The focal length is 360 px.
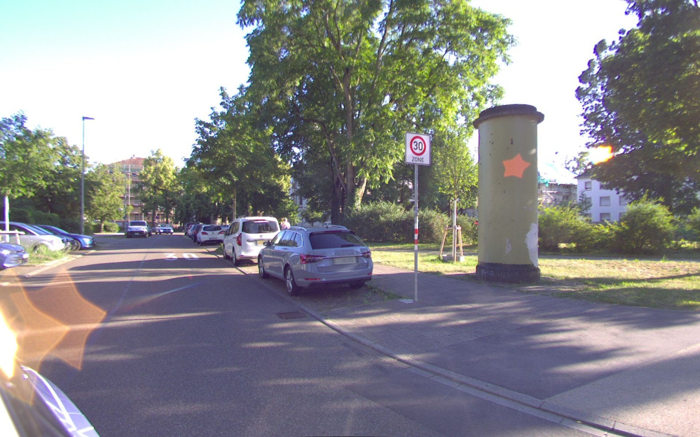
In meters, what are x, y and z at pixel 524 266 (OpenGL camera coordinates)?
(4.25, -1.12, -8.57)

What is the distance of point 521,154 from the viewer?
8.61m

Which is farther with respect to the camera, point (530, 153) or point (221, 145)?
point (221, 145)

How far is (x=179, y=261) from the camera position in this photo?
1498cm

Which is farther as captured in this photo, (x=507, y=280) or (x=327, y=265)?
(x=507, y=280)

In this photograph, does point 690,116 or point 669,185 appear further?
point 669,185

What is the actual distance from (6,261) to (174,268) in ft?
15.3

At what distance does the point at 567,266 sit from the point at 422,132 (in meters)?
8.11

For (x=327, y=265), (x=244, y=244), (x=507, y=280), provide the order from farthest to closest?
(x=244, y=244)
(x=507, y=280)
(x=327, y=265)

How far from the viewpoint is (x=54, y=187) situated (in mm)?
42097

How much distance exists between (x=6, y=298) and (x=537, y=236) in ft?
38.5

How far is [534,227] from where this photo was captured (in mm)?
8634

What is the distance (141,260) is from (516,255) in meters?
14.6

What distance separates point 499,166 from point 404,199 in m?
49.7

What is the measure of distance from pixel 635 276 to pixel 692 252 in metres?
9.68

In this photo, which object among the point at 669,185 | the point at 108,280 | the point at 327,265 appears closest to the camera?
the point at 327,265

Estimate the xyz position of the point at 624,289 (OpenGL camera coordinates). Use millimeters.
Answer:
(5631, -1408, -7319)

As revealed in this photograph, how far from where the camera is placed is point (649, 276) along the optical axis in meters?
9.52

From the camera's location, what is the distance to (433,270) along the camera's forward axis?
10787 millimetres

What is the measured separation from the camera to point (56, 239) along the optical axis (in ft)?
54.6

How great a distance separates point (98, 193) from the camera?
180 feet

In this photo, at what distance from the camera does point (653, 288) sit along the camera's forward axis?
7271 mm

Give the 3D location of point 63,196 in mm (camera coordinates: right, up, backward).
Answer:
(-34797, 2465, -45071)
